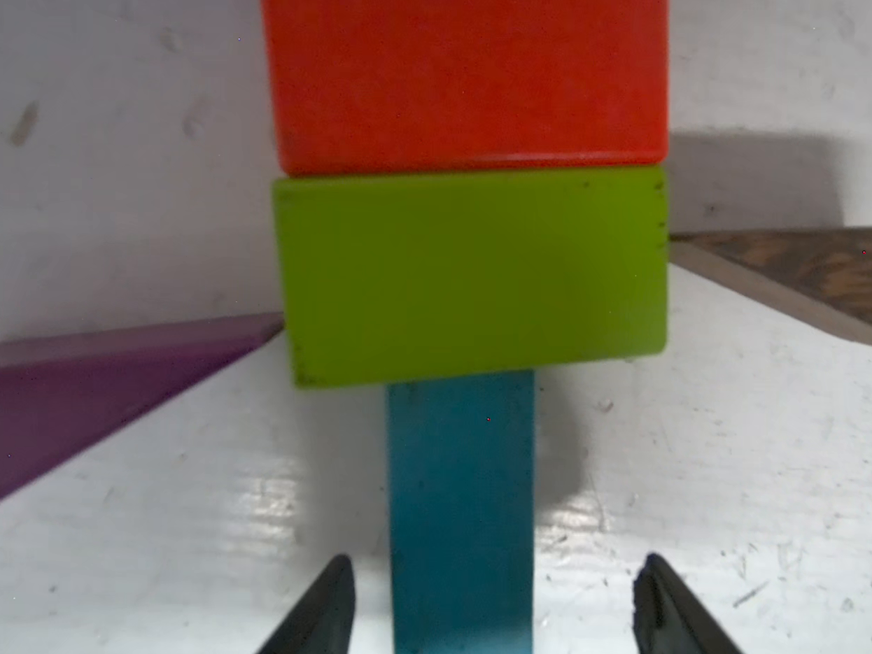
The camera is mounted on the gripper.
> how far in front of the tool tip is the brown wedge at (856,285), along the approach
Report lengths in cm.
Roughly 1.5cm
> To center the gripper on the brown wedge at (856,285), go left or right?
Right
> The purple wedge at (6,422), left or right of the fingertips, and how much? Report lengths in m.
Left 0.067m
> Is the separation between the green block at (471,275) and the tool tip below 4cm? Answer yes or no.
No
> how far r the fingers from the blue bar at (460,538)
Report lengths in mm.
Roughly 10mm
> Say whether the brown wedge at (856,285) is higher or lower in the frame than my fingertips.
Higher
